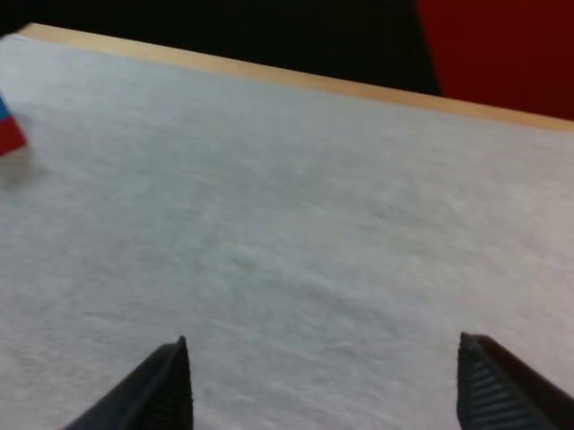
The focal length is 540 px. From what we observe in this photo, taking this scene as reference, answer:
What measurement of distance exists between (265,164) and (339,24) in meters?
0.499

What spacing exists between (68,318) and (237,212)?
0.591ft

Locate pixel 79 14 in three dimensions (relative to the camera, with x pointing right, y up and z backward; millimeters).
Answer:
(-454, 444, -1168)

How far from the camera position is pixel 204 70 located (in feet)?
2.404

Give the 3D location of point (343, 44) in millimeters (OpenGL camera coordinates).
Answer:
(91, 328, -1004)

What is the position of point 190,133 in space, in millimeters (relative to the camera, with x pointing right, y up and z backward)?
(-120, 104, -637)

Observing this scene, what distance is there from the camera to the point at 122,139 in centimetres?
63.4

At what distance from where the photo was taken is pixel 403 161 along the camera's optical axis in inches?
23.08

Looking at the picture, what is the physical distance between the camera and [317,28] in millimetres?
1002

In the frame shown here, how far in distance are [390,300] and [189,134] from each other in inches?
12.41

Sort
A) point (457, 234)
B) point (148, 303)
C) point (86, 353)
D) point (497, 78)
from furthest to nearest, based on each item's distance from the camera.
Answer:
point (497, 78)
point (457, 234)
point (148, 303)
point (86, 353)

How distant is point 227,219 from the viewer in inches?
21.16

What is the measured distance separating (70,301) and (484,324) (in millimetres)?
349

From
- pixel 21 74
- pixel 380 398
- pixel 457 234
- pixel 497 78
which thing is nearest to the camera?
pixel 380 398

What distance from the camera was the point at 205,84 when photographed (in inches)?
27.87

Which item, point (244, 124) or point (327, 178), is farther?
point (244, 124)

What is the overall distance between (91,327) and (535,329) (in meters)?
0.361

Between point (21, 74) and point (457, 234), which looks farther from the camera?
point (21, 74)

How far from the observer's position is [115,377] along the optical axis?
423 millimetres

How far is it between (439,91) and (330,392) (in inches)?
28.85

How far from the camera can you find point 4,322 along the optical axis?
46.3 cm

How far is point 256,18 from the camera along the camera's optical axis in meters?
1.035
